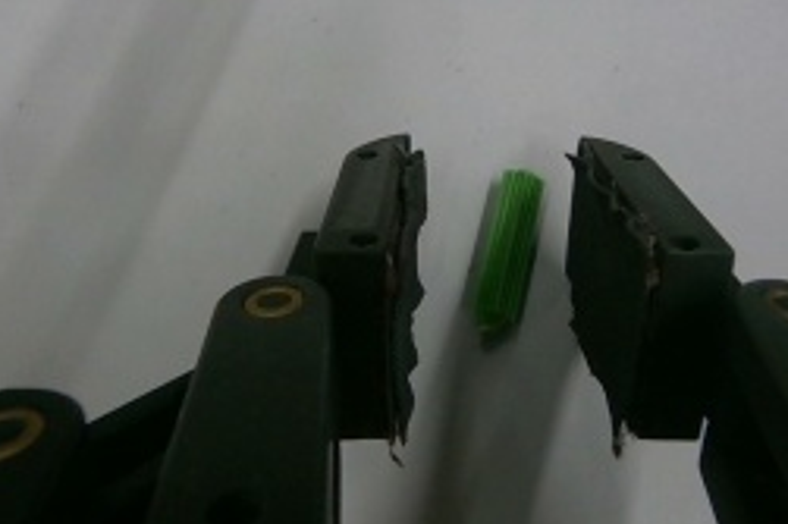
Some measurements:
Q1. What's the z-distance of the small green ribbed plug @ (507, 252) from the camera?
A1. From the lens, the small green ribbed plug @ (507, 252) is about 10.9 cm away.

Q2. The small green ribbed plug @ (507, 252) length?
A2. Tip to tip, the small green ribbed plug @ (507, 252) measures about 2.9 cm.

